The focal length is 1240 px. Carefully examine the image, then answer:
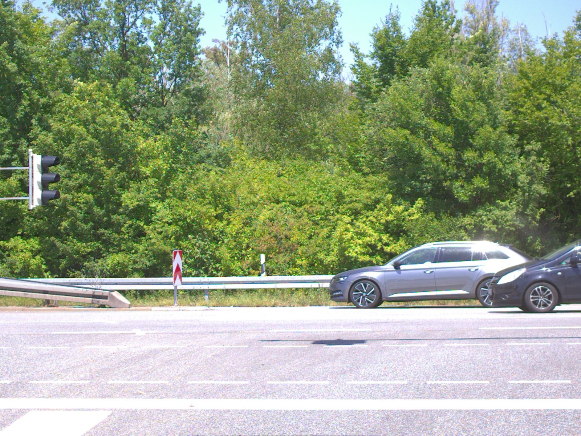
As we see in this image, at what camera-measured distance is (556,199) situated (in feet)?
107

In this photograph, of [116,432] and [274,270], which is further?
[274,270]

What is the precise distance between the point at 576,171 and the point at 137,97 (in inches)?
566

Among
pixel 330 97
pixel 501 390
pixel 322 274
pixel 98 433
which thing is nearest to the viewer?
pixel 98 433

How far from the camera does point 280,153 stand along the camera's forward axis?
45.4 meters

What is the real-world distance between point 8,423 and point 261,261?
84.3 ft

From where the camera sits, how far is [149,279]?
33382 millimetres

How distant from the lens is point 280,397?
32.2 ft

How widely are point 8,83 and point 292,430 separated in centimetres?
3276

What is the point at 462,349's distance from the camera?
545 inches

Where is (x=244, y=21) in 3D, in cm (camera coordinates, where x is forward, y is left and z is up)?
(4363, 160, 682)

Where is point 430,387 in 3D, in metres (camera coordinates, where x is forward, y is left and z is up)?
(10.48, -1.18, -1.41)

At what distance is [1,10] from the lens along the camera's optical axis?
124ft

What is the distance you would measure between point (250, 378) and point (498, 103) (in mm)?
23174

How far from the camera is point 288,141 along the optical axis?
44.3 metres

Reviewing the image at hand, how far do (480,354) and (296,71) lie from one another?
3120 cm

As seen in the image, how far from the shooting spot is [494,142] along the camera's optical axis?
3230 centimetres

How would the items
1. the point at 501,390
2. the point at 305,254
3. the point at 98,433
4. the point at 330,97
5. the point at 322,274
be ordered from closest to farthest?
the point at 98,433, the point at 501,390, the point at 322,274, the point at 305,254, the point at 330,97

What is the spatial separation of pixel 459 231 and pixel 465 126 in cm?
274

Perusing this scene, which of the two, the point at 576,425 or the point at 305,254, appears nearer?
the point at 576,425

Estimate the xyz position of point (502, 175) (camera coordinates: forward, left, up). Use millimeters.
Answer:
(32578, -5540, 1110)

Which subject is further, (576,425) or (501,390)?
(501,390)

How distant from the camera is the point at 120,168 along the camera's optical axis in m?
35.4
